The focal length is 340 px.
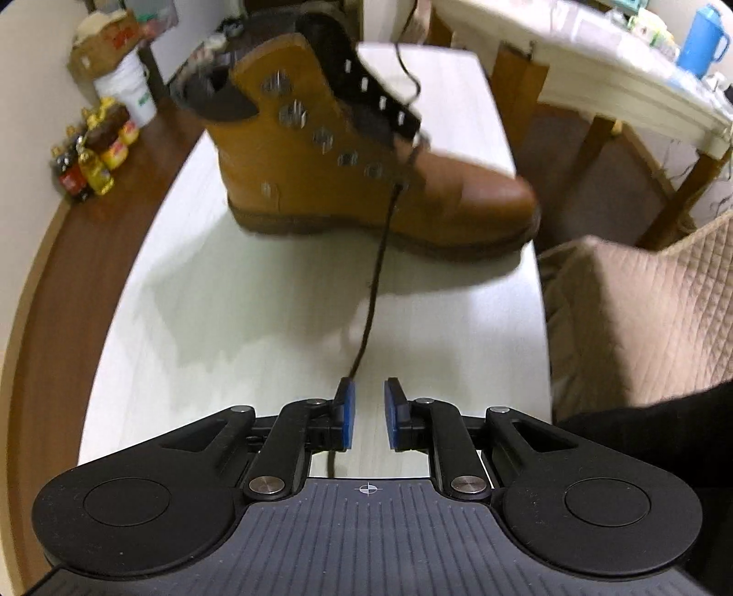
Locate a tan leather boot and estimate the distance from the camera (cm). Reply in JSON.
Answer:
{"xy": [366, 183], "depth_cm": 21.2}

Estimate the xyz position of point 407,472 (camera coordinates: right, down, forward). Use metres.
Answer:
(0.026, 0.110, 0.198)

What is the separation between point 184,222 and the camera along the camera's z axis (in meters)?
0.298

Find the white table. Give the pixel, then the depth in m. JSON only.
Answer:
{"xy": [228, 321], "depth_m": 0.249}

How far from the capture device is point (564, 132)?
138.3 centimetres

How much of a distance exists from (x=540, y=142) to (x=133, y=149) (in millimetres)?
2010

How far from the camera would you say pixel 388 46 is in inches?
18.09

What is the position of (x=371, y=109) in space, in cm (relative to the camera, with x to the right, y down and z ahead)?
(0.3, -13.2, 21.4)

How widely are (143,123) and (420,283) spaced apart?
1.980 metres

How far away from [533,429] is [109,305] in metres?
1.300

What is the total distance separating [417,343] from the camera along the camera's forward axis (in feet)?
0.785

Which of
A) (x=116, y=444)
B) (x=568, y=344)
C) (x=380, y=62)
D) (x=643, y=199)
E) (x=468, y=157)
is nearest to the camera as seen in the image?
(x=116, y=444)

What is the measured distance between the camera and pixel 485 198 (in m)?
0.229

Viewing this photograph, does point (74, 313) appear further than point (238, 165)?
Yes

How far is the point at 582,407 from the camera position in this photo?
0.535m

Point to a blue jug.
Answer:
(698, 41)

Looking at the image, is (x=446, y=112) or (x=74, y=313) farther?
(x=74, y=313)

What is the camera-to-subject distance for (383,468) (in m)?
0.199

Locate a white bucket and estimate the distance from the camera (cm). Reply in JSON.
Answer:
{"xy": [128, 92], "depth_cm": 122.3}

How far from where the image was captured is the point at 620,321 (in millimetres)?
479

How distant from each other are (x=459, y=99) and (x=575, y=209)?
3.425ft

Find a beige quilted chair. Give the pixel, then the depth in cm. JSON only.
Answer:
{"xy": [642, 312], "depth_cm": 48.0}
